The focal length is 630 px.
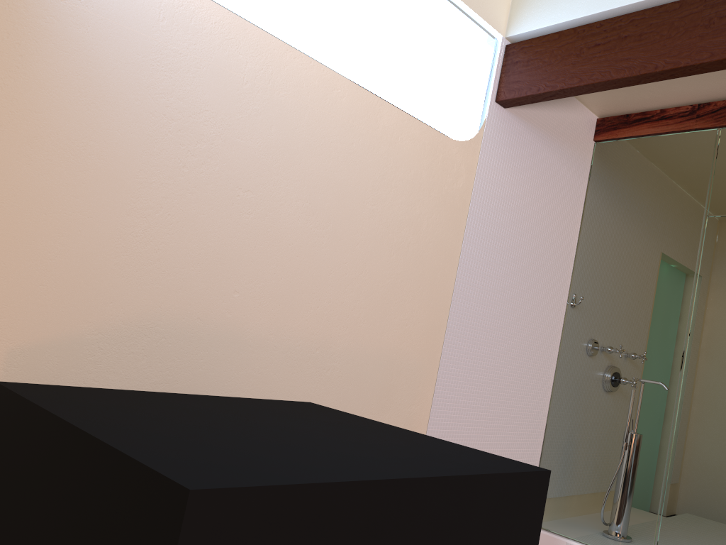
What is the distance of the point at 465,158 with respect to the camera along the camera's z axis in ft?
9.44

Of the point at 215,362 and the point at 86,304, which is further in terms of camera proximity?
the point at 215,362

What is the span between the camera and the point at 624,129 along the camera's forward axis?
360cm

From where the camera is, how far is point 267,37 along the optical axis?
2102mm

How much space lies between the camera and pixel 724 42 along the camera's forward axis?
2322 mm

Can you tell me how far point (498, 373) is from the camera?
319cm

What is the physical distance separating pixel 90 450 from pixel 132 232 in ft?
3.27

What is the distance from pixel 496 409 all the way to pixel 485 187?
1121 mm

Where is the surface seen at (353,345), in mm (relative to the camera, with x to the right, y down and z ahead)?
(-37, 186, 2458)

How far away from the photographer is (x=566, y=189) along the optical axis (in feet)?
11.6

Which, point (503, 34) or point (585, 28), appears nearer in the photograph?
point (585, 28)

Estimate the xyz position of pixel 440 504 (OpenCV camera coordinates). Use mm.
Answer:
(134, 355, 1082)

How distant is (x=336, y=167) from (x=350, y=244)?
0.29 m

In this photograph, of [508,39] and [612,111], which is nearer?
[508,39]

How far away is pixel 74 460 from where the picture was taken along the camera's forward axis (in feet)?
3.16

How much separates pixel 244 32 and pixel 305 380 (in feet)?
3.95

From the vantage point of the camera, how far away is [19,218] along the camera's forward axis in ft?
5.23

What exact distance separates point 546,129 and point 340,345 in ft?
5.87

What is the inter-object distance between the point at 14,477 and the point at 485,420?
2.39m

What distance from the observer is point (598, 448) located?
3353 mm

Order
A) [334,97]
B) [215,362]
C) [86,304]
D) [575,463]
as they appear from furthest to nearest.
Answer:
1. [575,463]
2. [334,97]
3. [215,362]
4. [86,304]

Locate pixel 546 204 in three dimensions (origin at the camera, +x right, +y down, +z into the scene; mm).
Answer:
(989, -501, 3391)

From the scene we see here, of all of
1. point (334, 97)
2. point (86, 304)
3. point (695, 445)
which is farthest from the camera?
point (695, 445)
